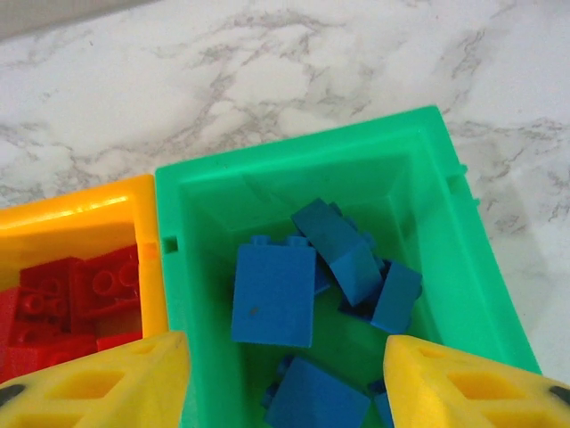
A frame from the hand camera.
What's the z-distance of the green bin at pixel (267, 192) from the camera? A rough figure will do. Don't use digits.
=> seven inches
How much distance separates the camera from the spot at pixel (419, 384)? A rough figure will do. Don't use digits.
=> three inches
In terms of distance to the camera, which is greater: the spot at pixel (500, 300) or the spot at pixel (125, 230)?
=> the spot at pixel (125, 230)
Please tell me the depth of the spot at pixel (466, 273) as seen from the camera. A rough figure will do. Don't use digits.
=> five inches
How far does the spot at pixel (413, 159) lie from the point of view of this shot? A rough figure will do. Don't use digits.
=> six inches
